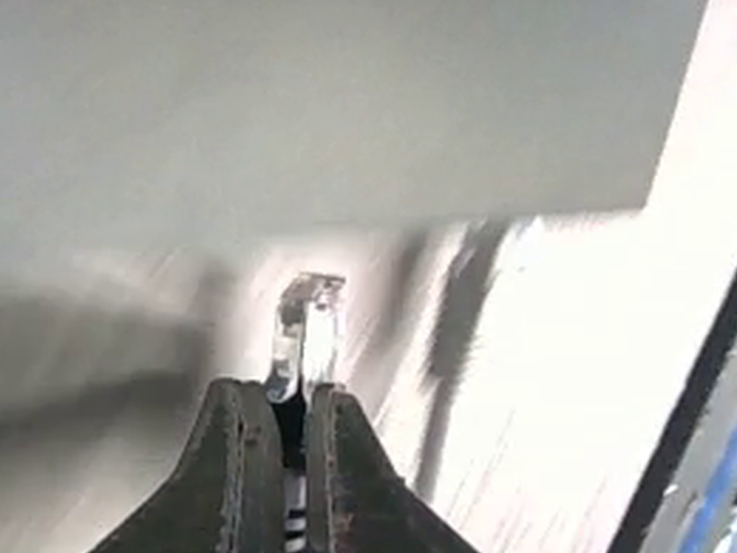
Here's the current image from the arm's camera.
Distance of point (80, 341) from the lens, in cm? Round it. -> 13 centimeters
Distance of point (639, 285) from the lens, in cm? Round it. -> 29 centimeters
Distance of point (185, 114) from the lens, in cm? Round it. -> 10 centimeters
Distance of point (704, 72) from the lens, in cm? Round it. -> 28 centimeters
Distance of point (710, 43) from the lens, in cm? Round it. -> 28 centimeters
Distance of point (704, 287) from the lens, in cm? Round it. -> 35 centimeters
